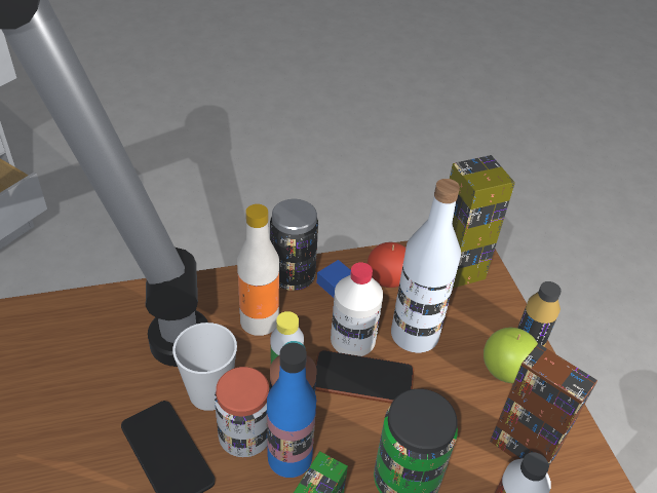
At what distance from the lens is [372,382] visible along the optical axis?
1045 millimetres

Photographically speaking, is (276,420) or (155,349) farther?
(155,349)

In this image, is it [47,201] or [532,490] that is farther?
[47,201]

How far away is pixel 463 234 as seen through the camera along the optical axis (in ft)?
3.633

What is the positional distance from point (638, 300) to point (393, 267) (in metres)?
1.399

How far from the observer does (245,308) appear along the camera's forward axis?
106.9 centimetres

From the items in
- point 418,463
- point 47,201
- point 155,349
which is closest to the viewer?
point 418,463

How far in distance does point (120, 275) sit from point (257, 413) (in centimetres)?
141.3

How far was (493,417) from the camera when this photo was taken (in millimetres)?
1024

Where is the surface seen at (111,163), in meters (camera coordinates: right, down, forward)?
(-0.244, -0.093, 0.806)

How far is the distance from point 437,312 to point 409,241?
12.0cm

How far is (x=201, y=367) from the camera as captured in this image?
3.371ft

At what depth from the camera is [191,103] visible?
286.3cm

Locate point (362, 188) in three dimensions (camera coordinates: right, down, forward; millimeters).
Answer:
(122, -206, 2546)

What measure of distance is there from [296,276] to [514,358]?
35.8cm

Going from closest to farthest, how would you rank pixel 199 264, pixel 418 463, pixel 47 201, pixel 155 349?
pixel 418 463
pixel 155 349
pixel 199 264
pixel 47 201

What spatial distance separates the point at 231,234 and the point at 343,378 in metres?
1.362

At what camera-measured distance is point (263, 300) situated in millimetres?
1048

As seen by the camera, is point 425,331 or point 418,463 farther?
point 425,331

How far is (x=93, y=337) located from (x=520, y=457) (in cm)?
64.3

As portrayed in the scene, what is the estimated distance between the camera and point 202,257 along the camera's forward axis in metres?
2.267

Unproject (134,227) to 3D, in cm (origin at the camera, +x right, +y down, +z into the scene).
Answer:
(-23.6, -2.3, 87.4)

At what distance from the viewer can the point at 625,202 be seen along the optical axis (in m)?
2.567
